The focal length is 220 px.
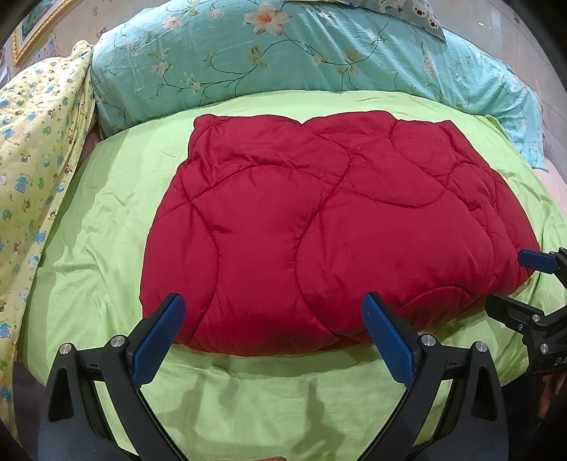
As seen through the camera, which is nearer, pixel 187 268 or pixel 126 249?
pixel 187 268

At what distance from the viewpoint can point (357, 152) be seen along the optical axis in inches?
8.62

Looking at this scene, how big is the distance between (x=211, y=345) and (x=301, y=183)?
16.0 cm

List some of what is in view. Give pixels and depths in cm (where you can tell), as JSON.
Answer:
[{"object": "yellow printed quilt", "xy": [32, 149]}, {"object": "red quilted garment", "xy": [319, 220], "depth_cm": 17.2}, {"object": "teal floral pillow", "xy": [283, 57], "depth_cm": 43.3}]

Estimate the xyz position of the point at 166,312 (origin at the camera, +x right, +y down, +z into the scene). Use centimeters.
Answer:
(-5.0, 3.7, 8.9)

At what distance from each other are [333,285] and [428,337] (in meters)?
0.081

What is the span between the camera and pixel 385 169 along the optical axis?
192mm

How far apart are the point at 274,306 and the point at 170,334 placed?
7.4 centimetres

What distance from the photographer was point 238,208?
0.606ft

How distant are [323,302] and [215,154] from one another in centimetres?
19.8

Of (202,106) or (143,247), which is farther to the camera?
(202,106)

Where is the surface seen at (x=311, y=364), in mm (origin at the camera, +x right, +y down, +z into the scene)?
(38, 130, 185)

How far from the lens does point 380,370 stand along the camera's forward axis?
169 millimetres

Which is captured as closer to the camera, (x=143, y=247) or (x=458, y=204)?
(x=458, y=204)

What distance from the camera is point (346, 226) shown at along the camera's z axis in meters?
0.162

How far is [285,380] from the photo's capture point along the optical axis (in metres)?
0.180

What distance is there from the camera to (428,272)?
0.431 feet

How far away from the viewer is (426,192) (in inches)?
6.67
